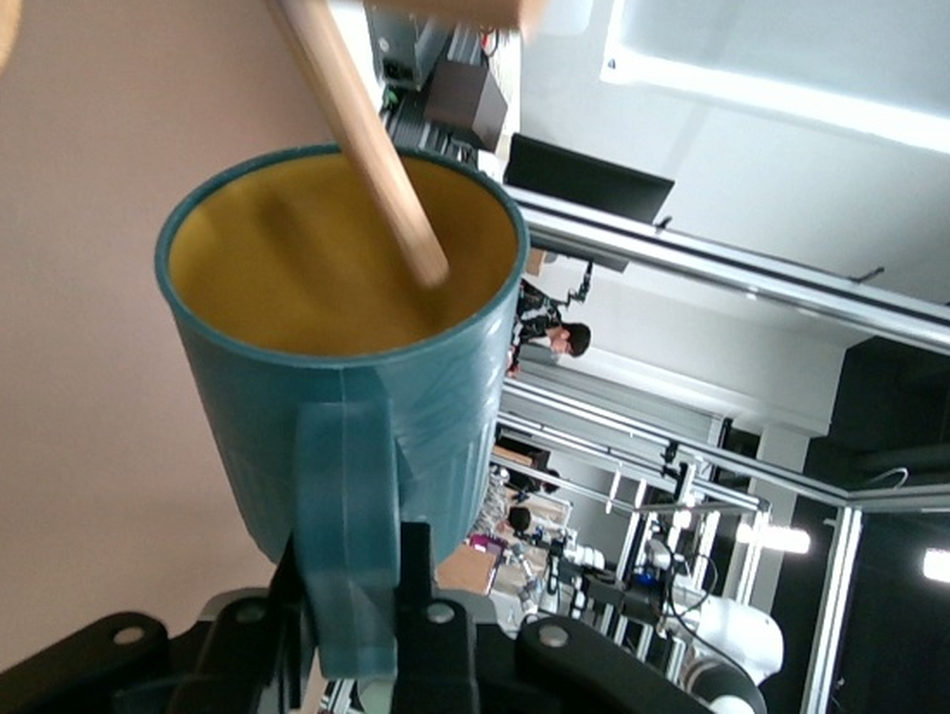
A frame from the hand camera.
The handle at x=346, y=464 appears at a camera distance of 5 in.
